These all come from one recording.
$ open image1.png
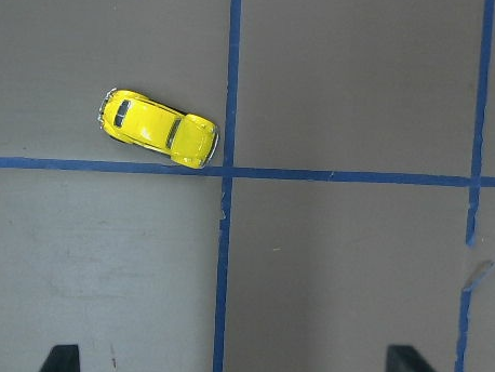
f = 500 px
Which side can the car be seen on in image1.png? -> left
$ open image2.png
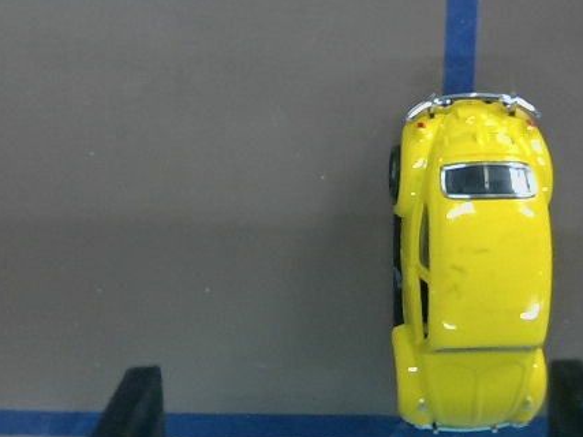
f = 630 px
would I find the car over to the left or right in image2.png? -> right
